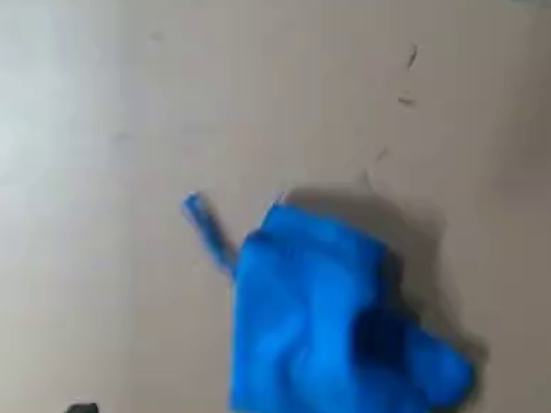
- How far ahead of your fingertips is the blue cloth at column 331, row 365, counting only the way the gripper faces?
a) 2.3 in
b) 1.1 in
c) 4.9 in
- c
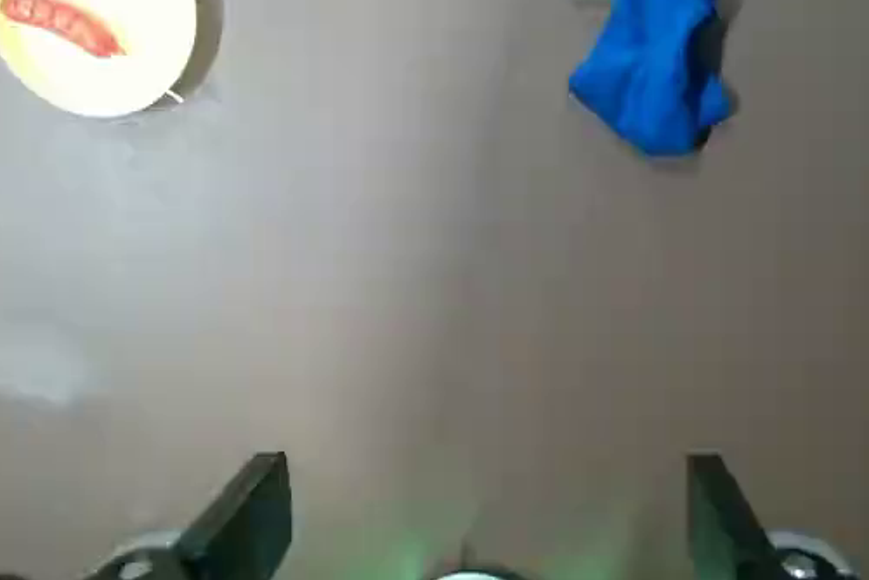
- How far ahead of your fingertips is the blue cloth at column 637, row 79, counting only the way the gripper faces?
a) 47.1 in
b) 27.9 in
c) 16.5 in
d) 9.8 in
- c
